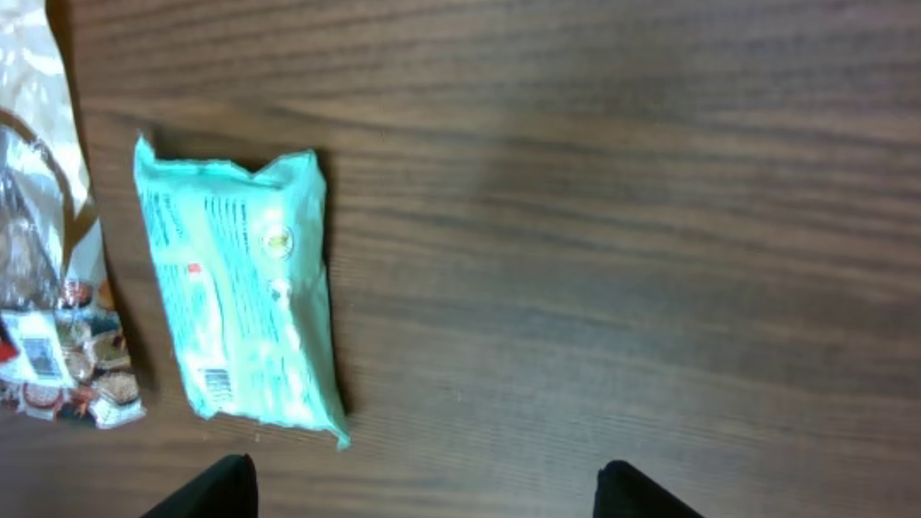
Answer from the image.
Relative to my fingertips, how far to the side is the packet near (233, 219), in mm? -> left 70 mm
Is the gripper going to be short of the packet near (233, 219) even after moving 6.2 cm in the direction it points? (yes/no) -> yes
